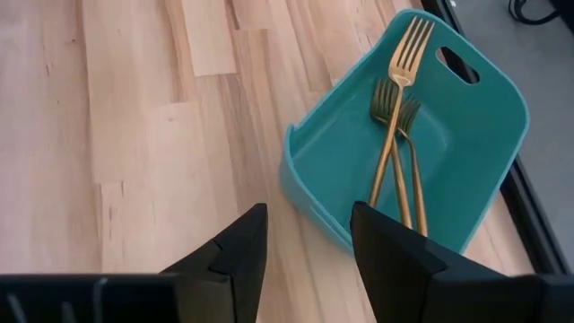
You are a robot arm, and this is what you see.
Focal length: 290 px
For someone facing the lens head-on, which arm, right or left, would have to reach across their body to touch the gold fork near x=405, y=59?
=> Right
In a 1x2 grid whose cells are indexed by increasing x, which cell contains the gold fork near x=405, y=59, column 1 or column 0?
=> Column 1
